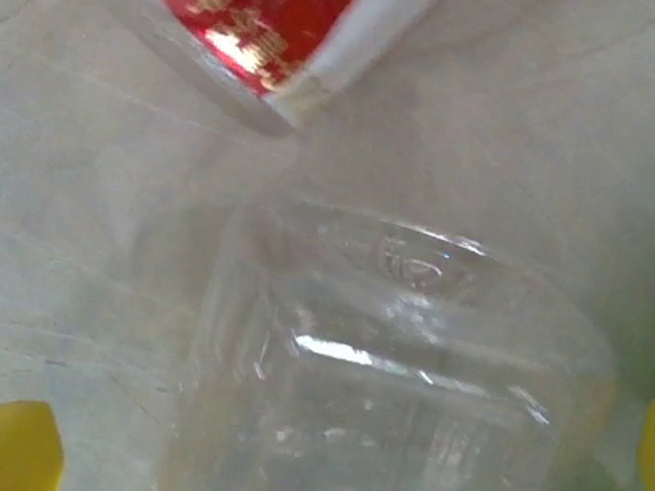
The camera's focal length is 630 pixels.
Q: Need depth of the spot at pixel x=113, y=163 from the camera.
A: 13.1 cm
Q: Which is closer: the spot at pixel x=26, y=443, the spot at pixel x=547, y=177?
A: The spot at pixel x=26, y=443
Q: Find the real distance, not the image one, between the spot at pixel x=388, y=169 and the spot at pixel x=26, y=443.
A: 8.0 cm
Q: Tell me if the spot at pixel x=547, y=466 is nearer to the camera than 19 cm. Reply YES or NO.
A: YES
